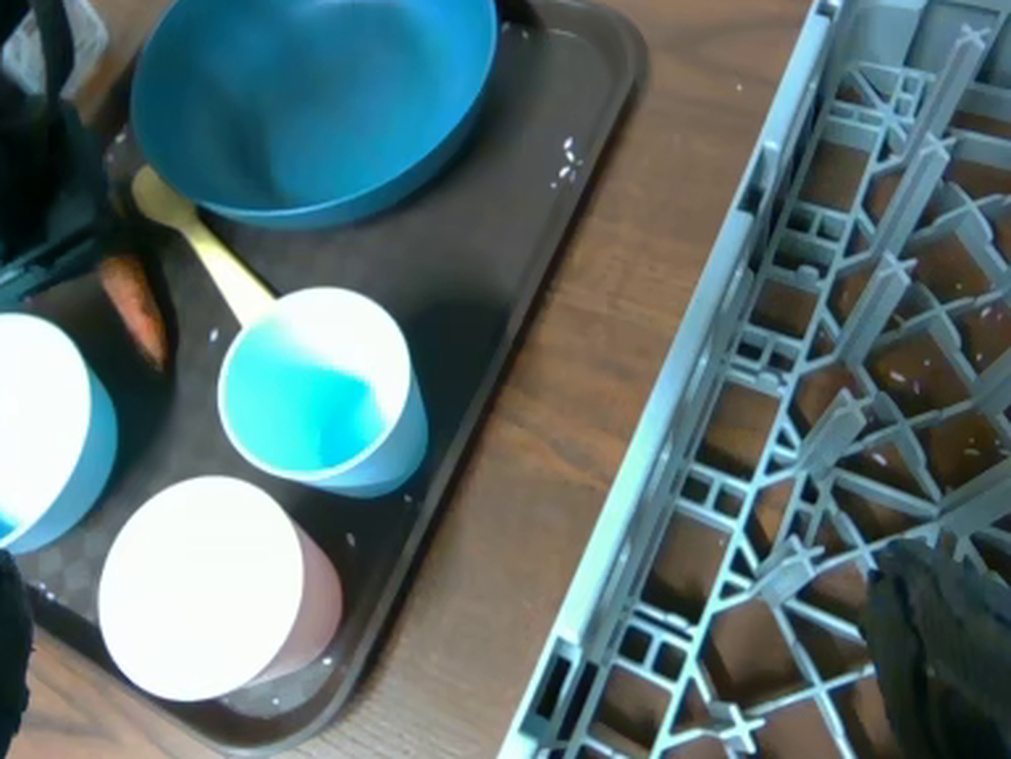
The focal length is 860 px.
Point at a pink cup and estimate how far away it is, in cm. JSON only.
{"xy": [219, 579], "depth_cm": 30.5}
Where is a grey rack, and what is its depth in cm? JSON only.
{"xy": [972, 376], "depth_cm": 34.2}
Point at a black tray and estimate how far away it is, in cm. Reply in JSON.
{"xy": [447, 258], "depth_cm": 43.5}
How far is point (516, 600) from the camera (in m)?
0.361
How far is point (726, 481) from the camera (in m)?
0.345
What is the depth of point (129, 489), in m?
0.418
